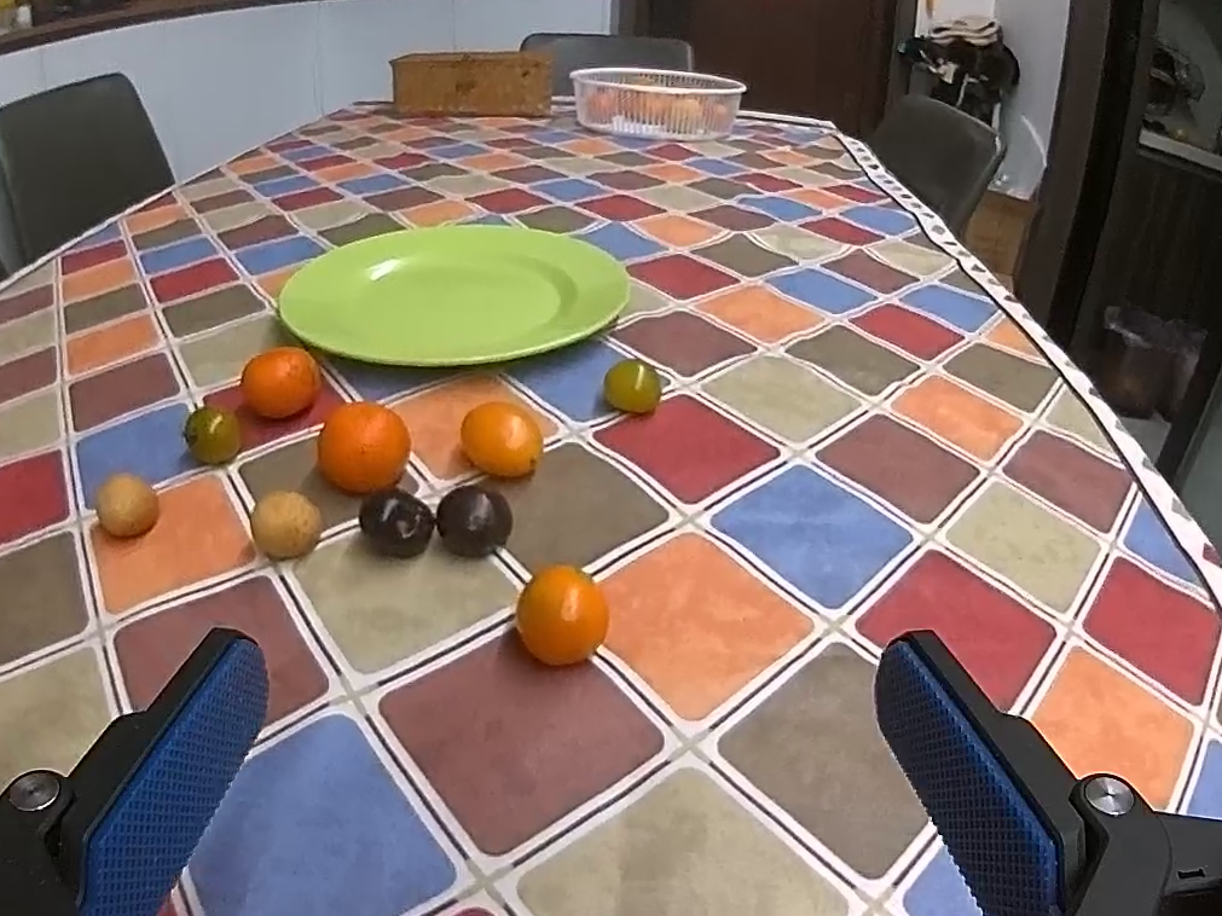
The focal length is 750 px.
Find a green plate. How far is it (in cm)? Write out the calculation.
Position in the image: (470, 291)
Edges: (278, 301), (627, 290)
Size in the image = √((627 - 278)² + (301 - 290)²) = 349 px
Real size ≈ 21.6 cm
Depth = focal length · real size / size in the image = 750 · 21.6 / 349 = 46.4 cm
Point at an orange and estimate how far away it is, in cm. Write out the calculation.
Position in the image: (563, 607)
Edges: (532, 654), (591, 579)
Size in the image = √((591 - 532)² + (654 - 579)²) = 95 px
Real size ≈ 3.0 cm
Depth = focal length · real size / size in the image = 750 · 3.0 / 95 = 23.7 cm
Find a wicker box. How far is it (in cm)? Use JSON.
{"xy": [429, 83], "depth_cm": 107.8}
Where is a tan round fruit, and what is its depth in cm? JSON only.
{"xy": [289, 526], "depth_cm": 26.3}
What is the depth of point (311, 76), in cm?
195.5
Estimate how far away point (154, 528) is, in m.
0.279
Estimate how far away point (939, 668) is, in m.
0.090
